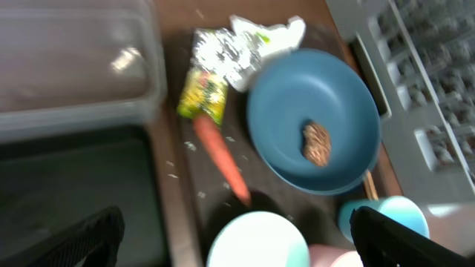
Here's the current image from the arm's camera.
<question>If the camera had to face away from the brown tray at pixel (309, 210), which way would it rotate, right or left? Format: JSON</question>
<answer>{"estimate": "left"}</answer>
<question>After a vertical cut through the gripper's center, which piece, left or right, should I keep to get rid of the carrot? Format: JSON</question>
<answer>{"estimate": "right"}</answer>
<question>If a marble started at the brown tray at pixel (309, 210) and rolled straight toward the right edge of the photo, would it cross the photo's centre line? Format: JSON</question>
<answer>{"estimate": "no"}</answer>
